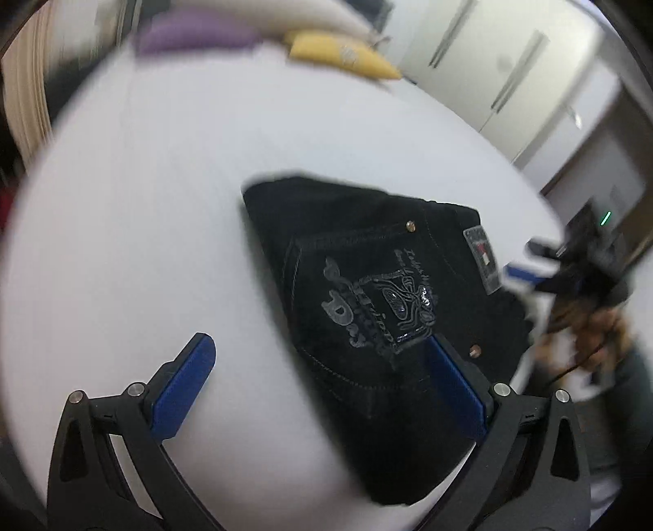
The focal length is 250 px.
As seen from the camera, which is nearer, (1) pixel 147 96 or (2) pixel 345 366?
(2) pixel 345 366

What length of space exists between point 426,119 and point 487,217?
1.699ft

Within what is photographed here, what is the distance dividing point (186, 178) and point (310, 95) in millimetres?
407

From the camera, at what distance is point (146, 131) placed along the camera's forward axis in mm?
268

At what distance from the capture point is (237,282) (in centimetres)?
19.0

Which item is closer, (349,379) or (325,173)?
(349,379)

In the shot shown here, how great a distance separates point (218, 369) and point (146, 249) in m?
0.12

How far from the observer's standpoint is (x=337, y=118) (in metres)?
0.44

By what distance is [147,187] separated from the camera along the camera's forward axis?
0.21 m

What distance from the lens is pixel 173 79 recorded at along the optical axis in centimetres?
39.0

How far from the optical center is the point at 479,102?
1.67m

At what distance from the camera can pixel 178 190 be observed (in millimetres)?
224

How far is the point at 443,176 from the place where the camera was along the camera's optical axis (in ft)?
1.48

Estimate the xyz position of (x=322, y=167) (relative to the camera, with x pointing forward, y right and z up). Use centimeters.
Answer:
(31.8, 0.3, 12.7)

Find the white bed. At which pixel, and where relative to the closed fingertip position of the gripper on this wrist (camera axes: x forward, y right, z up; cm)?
(143, 204), offset (7.1, -17.7, 9.4)

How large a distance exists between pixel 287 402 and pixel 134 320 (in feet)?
0.41

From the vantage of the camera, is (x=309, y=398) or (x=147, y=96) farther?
(x=147, y=96)

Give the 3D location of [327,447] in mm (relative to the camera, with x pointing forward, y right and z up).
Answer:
(137, 4, -125)
